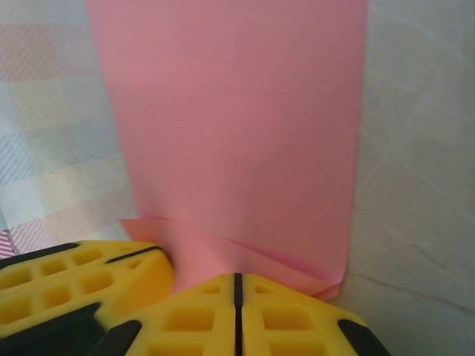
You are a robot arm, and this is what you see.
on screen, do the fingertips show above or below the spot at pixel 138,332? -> Above.
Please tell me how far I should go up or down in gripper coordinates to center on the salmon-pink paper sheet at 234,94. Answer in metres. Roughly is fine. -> 0.06 m up.
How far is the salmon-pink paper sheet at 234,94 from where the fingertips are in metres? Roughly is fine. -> 0.06 m.
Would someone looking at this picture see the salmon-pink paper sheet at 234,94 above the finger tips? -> Yes.
